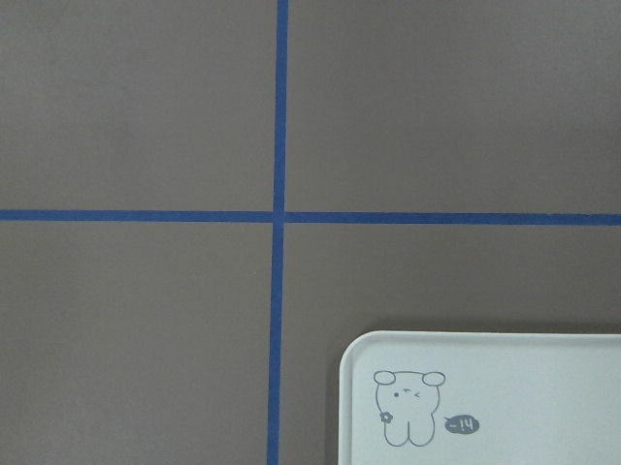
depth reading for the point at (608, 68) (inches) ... 15.5
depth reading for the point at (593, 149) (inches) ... 15.4
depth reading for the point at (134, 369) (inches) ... 15.6
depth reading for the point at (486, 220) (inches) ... 15.4
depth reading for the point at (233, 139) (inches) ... 16.0
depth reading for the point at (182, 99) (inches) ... 16.2
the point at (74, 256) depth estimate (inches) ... 16.0
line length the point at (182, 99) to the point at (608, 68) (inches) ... 15.0
